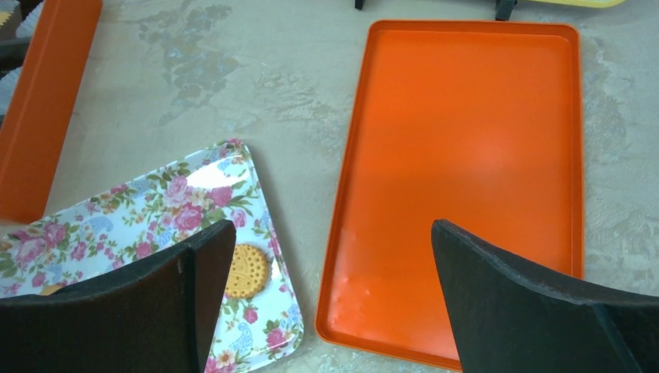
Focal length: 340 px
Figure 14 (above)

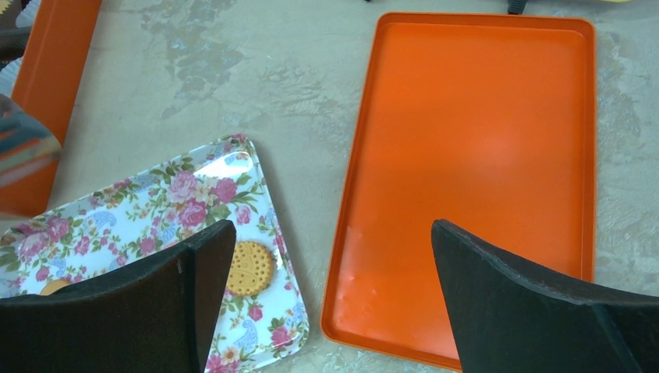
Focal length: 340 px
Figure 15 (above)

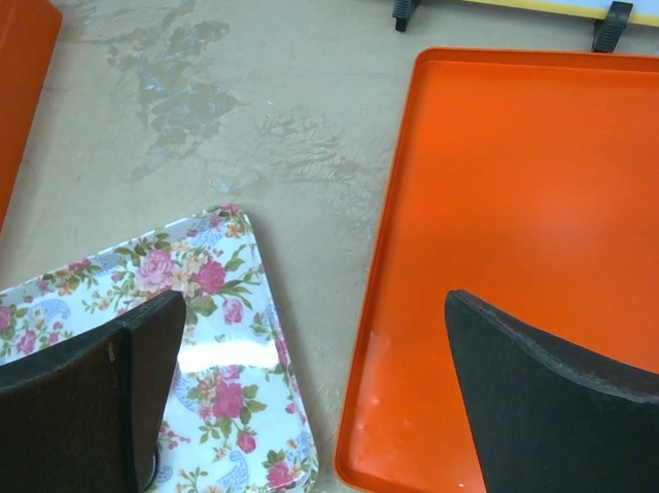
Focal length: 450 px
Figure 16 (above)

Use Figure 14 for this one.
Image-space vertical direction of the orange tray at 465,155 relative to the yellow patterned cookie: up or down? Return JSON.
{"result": "up"}
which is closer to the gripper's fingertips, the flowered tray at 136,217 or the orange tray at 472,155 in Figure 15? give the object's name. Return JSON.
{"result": "orange tray"}
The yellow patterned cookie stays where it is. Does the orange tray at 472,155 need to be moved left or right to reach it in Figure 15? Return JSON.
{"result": "left"}
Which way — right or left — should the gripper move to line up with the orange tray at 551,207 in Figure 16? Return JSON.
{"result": "right"}
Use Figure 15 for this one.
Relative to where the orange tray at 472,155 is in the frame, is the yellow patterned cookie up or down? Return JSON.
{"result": "down"}
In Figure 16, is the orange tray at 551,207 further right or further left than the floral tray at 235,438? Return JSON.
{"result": "right"}
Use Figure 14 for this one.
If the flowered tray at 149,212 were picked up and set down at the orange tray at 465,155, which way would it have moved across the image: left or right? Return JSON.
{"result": "right"}
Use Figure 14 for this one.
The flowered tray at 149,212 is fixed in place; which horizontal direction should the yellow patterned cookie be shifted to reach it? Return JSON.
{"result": "left"}
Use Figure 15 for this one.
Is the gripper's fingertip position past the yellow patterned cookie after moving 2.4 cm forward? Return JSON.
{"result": false}
